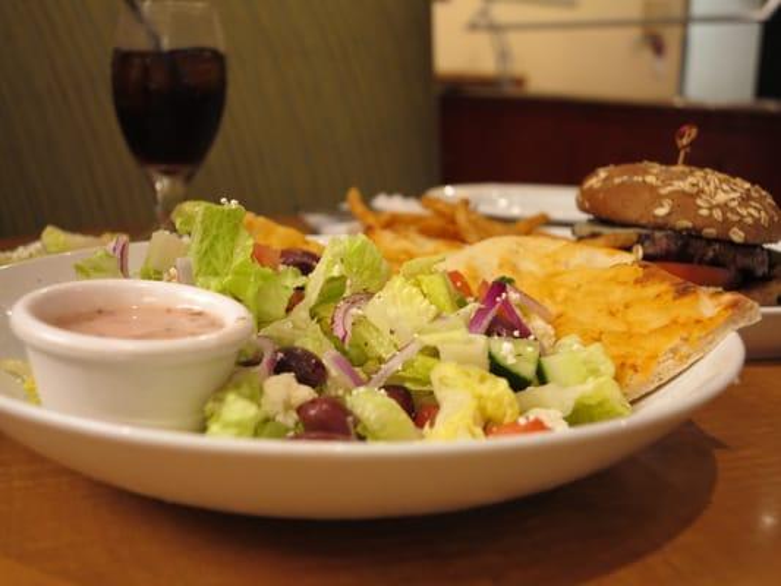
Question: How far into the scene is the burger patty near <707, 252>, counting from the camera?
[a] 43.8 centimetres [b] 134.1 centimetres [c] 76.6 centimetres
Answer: [c] 76.6 centimetres

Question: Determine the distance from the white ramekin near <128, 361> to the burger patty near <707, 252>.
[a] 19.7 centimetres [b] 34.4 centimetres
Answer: [b] 34.4 centimetres

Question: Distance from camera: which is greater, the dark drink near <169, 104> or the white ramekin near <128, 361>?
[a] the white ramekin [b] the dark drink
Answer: [b] the dark drink

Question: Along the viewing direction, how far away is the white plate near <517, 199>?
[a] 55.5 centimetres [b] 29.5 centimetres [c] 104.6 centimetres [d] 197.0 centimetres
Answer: [c] 104.6 centimetres

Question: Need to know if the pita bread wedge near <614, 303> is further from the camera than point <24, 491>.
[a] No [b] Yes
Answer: [b] Yes

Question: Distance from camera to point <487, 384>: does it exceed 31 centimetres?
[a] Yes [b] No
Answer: [a] Yes

